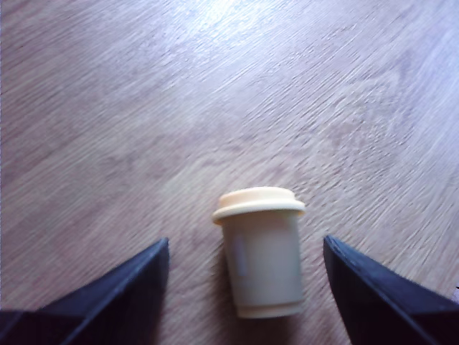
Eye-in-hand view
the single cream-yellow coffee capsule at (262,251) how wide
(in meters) Roughly 0.028 meters.
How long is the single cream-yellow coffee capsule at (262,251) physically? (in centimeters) 4.5 centimeters or so.
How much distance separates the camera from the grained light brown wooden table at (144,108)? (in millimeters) Depth: 172 millimeters.
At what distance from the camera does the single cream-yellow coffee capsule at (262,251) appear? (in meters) I'd estimate 0.115 meters.
